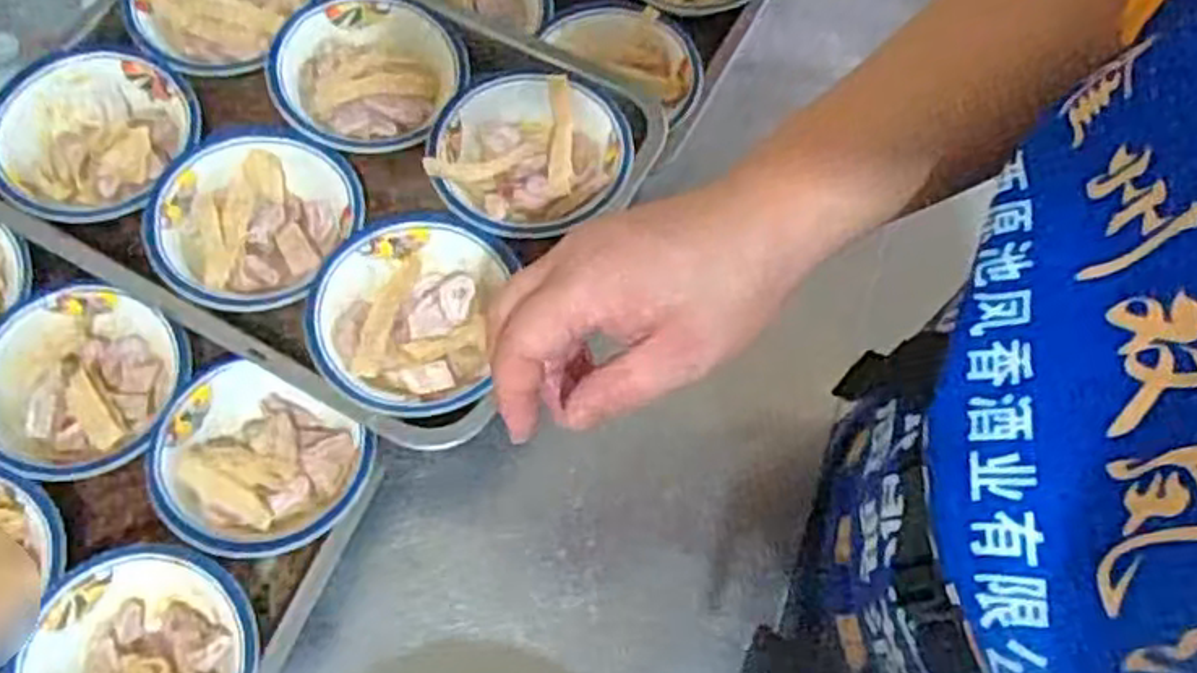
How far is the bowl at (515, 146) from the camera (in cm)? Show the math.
Edges: (425, 156), (634, 156)
True span ≈ 13.9 cm
Span in the image = 634 − 425 = 209 px
Focal length ≈ 1000 px
Distance from the camera = focal length × true span / span in the image = 1000 × 13.9 / 209 = 66.5 cm
